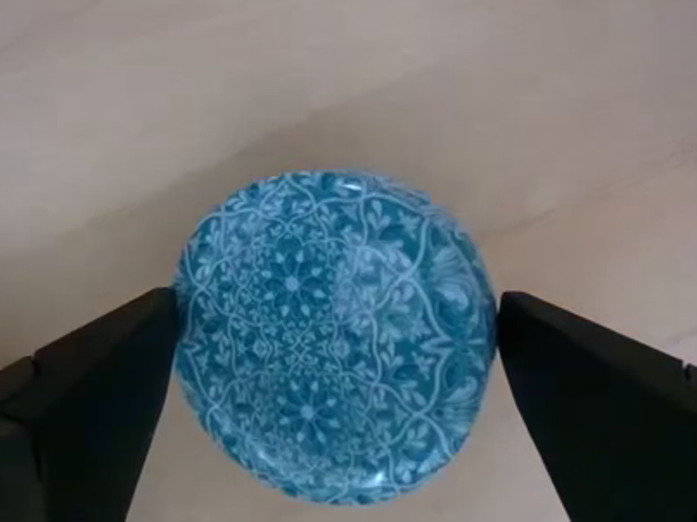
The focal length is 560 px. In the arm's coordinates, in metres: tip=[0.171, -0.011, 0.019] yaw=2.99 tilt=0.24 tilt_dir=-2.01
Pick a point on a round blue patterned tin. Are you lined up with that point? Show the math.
Round blue patterned tin: at (334, 353)
Spot straight below the gripper: (335, 313)
Offset right in the image ~ -0.001 m
Offset up in the image ~ -0.005 m
Image right, in the arm's axes = (cos(yaw), sin(yaw)) = (cos(2.99), sin(2.99)) = (-0.989, 0.151)
Image up, in the arm's axes = (-sin(yaw), cos(yaw)) = (-0.151, -0.989)
Move = offset right * image right + offset up * image up = -0.001 * (-0.989, 0.151) + (-0.005) * (-0.151, -0.989) = (0.002, 0.005) m
New position = tip + move = (0.171, -0.011) + (0.002, 0.005) = (0.173, -0.006) m
Length of the move = sqrt(0.002**2 + 0.005**2) = 0.005 m
Lined up (within 0.02 m)? 0.005 < 0.02, so yes
